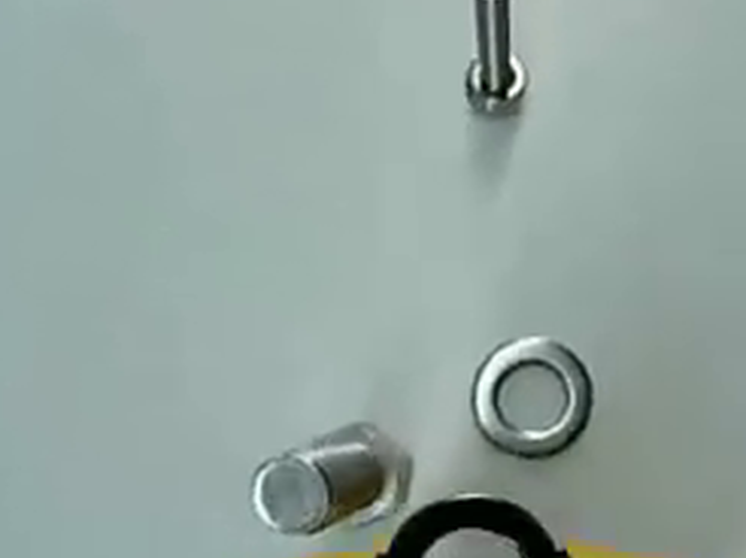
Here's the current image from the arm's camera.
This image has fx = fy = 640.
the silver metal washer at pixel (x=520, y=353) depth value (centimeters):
20.2
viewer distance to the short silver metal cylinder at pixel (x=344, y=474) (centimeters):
14.6
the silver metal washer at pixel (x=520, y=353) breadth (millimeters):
37
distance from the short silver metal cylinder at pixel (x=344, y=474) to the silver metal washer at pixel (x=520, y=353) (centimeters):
7.6
